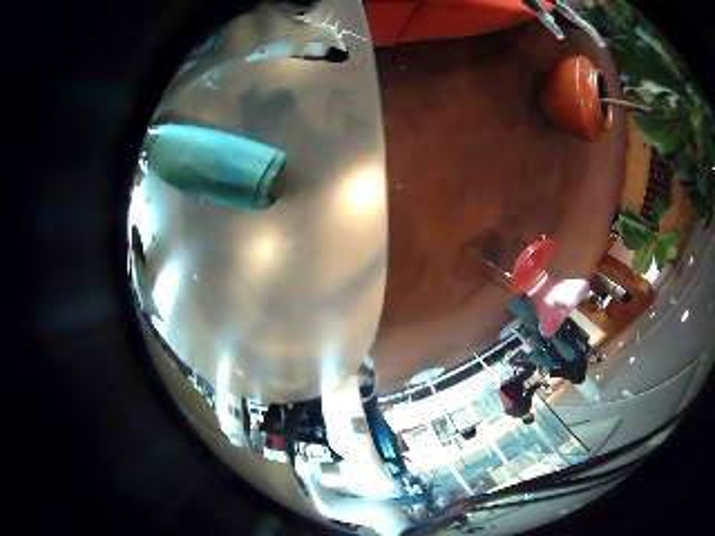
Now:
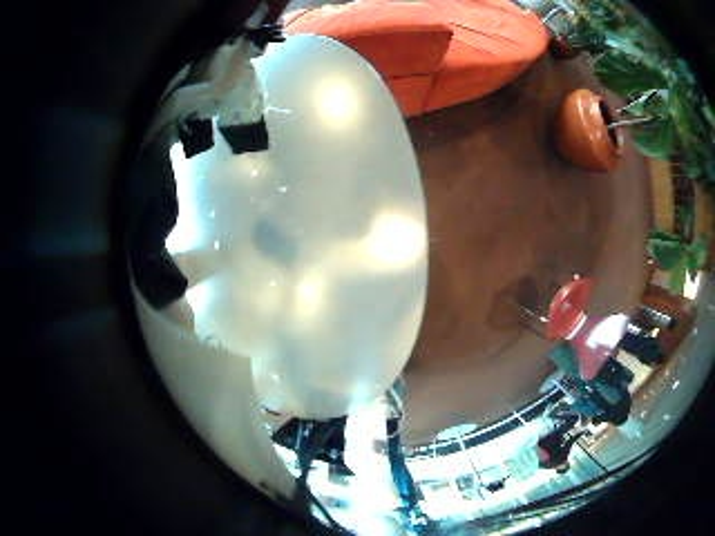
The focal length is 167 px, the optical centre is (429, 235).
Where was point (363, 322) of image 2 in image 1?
[306, 311]
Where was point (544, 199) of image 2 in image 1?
[519, 155]
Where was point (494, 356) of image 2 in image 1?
[458, 304]
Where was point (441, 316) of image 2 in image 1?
[406, 267]
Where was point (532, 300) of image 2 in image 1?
[495, 252]
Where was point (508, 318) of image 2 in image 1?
[472, 269]
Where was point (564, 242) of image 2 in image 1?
[533, 200]
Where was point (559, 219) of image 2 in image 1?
[532, 178]
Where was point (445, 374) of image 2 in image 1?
[412, 322]
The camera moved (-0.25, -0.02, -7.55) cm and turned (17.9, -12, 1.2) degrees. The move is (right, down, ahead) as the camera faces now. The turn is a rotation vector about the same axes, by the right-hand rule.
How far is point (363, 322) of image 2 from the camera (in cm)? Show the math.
Same point in image 1: (306, 311)
Lens distortion: too large to triangulate
Estimated depth ≈ 19.9 cm
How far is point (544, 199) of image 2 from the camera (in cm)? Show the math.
Same point in image 1: (519, 155)
Lens distortion: too large to triangulate
Estimated depth ≈ 110.0 cm
